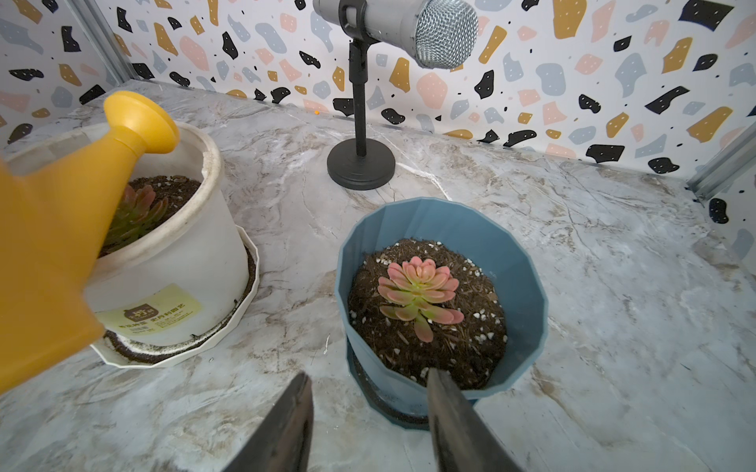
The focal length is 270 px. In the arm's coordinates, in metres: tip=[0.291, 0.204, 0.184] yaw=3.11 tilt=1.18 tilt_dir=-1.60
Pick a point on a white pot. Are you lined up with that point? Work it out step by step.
White pot: pixel (166, 287)
Going straight down, the gripper lands at: (370, 441)
Error right in the picture ≈ -0.155 m
Error up in the picture ≈ 0.076 m
Picture right, in the arm's axes = (cos(yaw), sin(yaw)) = (cos(3.11), sin(3.11)) = (-1.000, 0.032)
Picture up, in the arm's axes = (-sin(yaw), cos(yaw)) = (-0.032, -1.000)
Move = error right · picture right + error up · picture up = -0.155 · (-1.000, 0.032) + 0.076 · (-0.032, -1.000) = (0.153, -0.081) m
Goal = tip + move = (0.291, 0.204) + (0.153, -0.081) = (0.444, 0.123) m
Distance to move = √(0.153² + (-0.081)²) = 0.173 m
Lined up (within 0.02 m)? 0.173 ≥ 0.02, so no
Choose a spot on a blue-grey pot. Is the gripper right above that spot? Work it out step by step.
Blue-grey pot: pixel (418, 218)
Going straight down, the gripper lands at: (370, 441)
Error right in the picture ≈ 0.040 m
Error up in the picture ≈ 0.139 m
Picture right, in the arm's axes = (cos(yaw), sin(yaw)) = (cos(3.11), sin(3.11)) = (-1.000, 0.032)
Picture up, in the arm's axes = (-sin(yaw), cos(yaw)) = (-0.032, -1.000)
Move = error right · picture right + error up · picture up = 0.040 · (-1.000, 0.032) + 0.139 · (-0.032, -1.000) = (-0.044, -0.138) m
Goal = tip + move = (0.291, 0.204) + (-0.044, -0.138) = (0.247, 0.066) m
Distance to move = √((-0.044)² + (-0.138)²) = 0.145 m
Lined up (within 0.02 m)? 0.145 ≥ 0.02, so no
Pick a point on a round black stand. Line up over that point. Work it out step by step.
Round black stand: pixel (358, 172)
Going straight down, the gripper lands at: (370, 441)
Error right in the picture ≈ -0.024 m
Error up in the picture ≈ 0.304 m
Picture right, in the arm's axes = (cos(yaw), sin(yaw)) = (cos(3.11), sin(3.11)) = (-1.000, 0.032)
Picture up, in the arm's axes = (-sin(yaw), cos(yaw)) = (-0.032, -1.000)
Move = error right · picture right + error up · picture up = -0.024 · (-1.000, 0.032) + 0.304 · (-0.032, -1.000) = (0.014, -0.305) m
Goal = tip + move = (0.291, 0.204) + (0.014, -0.305) = (0.305, -0.101) m
Distance to move = √(0.014² + (-0.305)²) = 0.305 m
Lined up before the move (within 0.02 m)? 0.305 ≥ 0.02, so no
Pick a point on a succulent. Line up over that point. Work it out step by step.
Succulent: pixel (418, 284)
Going straight down, the gripper lands at: (370, 441)
Error right in the picture ≈ 0.034 m
Error up in the picture ≈ 0.081 m
Picture right, in the arm's axes = (cos(yaw), sin(yaw)) = (cos(3.11), sin(3.11)) = (-1.000, 0.032)
Picture up, in the arm's axes = (-sin(yaw), cos(yaw)) = (-0.032, -1.000)
Move = error right · picture right + error up · picture up = 0.034 · (-1.000, 0.032) + 0.081 · (-0.032, -1.000) = (-0.037, -0.080) m
Goal = tip + move = (0.291, 0.204) + (-0.037, -0.080) = (0.254, 0.124) m
Distance to move = √((-0.037)² + (-0.080)²) = 0.088 m
Lined up before the move (within 0.02 m)? 0.088 ≥ 0.02, so no
